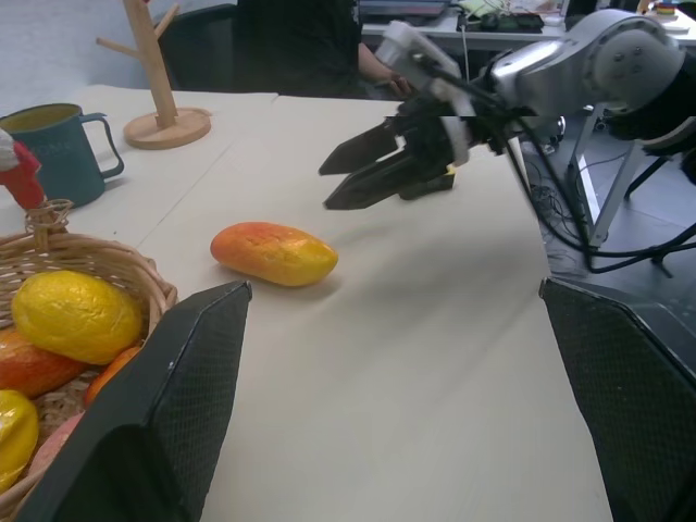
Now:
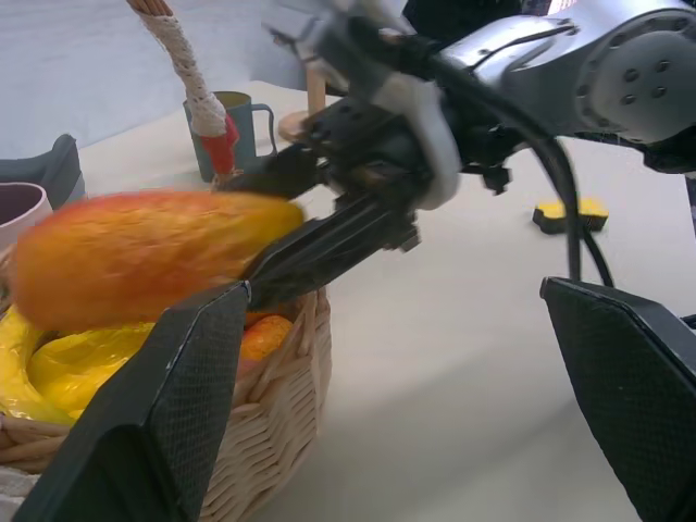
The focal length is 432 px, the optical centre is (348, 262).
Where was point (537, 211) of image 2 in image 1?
hidden
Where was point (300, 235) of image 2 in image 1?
moved
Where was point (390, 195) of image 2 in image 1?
moved
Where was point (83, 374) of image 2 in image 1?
out of view
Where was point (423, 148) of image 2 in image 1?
moved
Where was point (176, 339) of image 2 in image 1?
on the gripper
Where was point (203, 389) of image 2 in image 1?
on the gripper
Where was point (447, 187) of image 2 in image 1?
moved
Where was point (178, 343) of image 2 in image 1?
on the gripper
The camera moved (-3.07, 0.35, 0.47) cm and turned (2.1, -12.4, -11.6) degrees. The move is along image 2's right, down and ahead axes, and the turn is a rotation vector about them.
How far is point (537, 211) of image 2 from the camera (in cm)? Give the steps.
In image 1: hidden, so can't triangulate
Depth by eye ≈ 46.0 cm
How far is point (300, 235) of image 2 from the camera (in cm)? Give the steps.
In image 1: it moved, so can't triangulate
Depth by eye ≈ 15.7 cm
